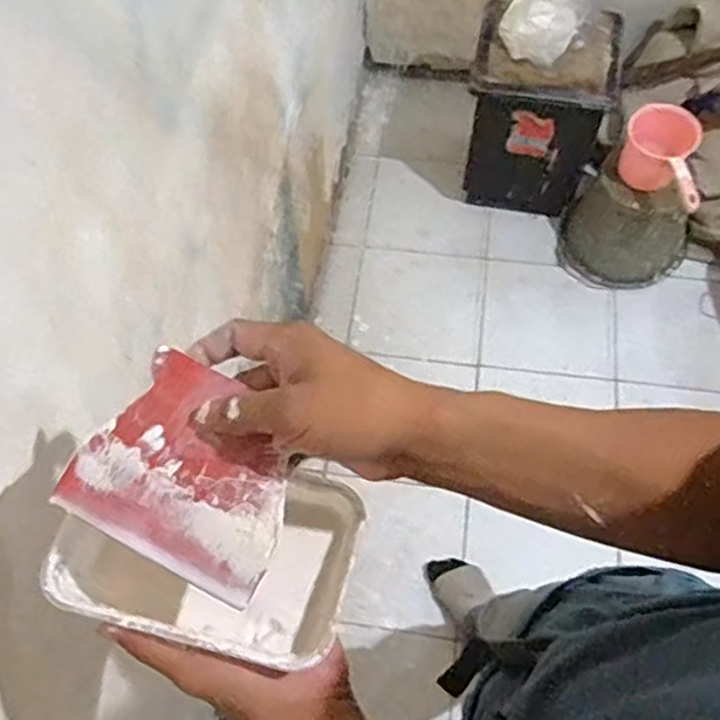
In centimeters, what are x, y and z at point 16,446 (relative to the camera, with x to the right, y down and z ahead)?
(-22.7, 5.7, 47.7)

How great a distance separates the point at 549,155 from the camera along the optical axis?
5.193 feet

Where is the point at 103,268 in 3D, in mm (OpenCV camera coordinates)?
(-203, -72, 583)

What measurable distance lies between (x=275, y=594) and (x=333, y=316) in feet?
4.283

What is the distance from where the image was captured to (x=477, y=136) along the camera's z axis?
63.19 inches

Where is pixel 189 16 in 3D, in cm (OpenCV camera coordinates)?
(-16.6, -33.0, 72.9)

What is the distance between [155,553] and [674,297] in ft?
5.024

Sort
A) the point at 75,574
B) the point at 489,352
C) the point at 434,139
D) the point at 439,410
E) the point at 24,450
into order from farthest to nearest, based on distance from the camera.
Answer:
the point at 434,139
the point at 489,352
the point at 24,450
the point at 75,574
the point at 439,410

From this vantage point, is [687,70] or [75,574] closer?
[75,574]

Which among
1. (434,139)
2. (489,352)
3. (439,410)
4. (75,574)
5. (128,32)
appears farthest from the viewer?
(434,139)

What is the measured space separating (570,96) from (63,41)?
1.175 m

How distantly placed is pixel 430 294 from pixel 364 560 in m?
0.623

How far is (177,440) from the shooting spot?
402mm

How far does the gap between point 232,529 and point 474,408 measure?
144 mm

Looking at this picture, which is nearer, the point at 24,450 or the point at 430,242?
the point at 24,450

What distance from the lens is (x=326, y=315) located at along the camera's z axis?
5.605ft

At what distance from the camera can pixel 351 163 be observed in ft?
5.978

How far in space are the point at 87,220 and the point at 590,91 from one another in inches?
46.51

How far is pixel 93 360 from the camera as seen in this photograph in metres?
0.569

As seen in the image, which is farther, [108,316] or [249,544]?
[108,316]

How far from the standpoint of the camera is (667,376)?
61.37 inches

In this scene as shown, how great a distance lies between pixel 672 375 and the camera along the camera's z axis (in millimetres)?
1556

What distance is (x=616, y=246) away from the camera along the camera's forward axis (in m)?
1.584
